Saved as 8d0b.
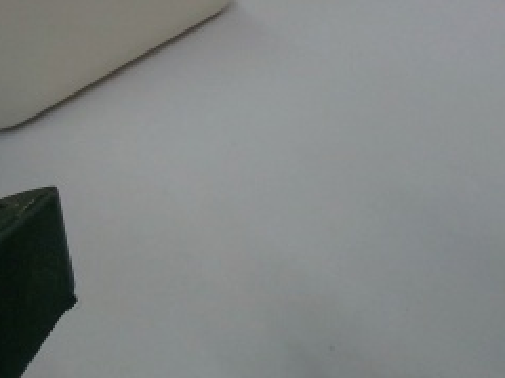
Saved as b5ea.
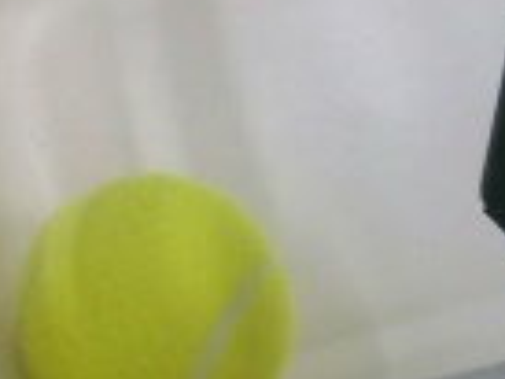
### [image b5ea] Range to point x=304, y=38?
about 27.8 centimetres

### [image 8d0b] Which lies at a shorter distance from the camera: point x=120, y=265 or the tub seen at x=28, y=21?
point x=120, y=265

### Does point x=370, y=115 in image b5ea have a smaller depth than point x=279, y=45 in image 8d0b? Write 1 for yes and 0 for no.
1

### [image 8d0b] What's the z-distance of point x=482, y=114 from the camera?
about 25.9 centimetres

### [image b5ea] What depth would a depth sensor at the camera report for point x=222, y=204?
about 23.0 centimetres

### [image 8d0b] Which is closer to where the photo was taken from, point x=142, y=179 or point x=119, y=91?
point x=142, y=179

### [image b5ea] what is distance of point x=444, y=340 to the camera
about 24.3 centimetres

